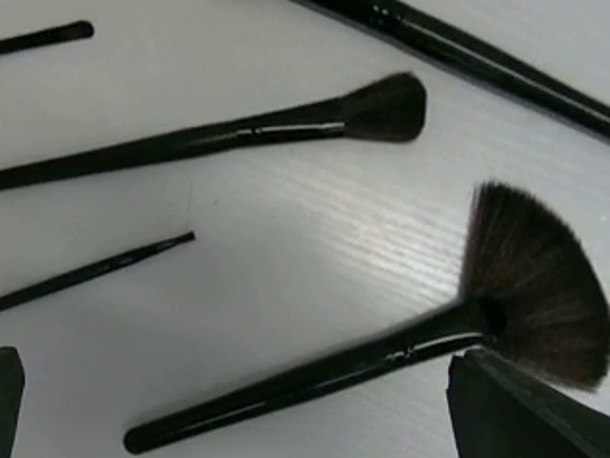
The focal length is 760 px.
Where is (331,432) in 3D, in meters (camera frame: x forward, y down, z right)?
(0.292, 0.078, 0.010)

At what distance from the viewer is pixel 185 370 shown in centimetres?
29.1

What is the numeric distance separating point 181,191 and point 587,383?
16.8 centimetres

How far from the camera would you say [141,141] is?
0.287 metres

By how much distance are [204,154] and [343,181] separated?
0.177 ft

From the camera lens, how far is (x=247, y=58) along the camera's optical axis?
0.294 metres

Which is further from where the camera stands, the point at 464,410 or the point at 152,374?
the point at 152,374

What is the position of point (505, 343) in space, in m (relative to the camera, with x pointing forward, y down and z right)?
(0.286, 0.043, 0.074)

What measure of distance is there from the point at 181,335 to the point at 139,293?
2.3 centimetres

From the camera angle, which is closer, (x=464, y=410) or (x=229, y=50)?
(x=464, y=410)

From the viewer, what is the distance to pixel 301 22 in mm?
294

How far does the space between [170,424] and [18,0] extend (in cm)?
17.6

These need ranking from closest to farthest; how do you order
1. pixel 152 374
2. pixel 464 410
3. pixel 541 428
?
pixel 541 428, pixel 464 410, pixel 152 374

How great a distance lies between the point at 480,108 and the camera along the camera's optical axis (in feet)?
0.969

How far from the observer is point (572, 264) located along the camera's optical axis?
29.2cm

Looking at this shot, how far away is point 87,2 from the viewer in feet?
0.961

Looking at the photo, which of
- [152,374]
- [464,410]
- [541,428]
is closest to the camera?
[541,428]

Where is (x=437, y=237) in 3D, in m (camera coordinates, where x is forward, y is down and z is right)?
(0.294, 0.003, 0.050)

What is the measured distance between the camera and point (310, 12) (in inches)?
11.59

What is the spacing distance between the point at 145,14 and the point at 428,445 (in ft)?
0.654

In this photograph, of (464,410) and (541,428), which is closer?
(541,428)

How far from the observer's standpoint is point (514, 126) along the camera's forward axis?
295mm

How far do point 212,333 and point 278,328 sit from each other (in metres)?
0.025
